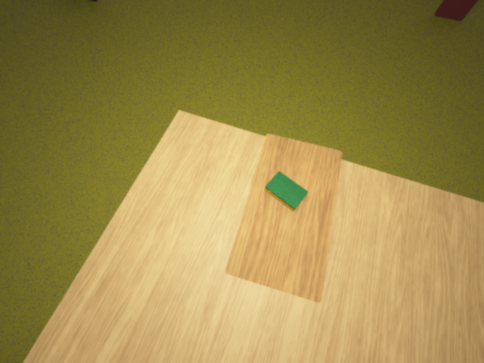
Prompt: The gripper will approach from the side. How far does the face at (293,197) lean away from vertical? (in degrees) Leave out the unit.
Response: 90

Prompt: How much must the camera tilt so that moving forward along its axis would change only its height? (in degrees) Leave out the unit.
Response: 25

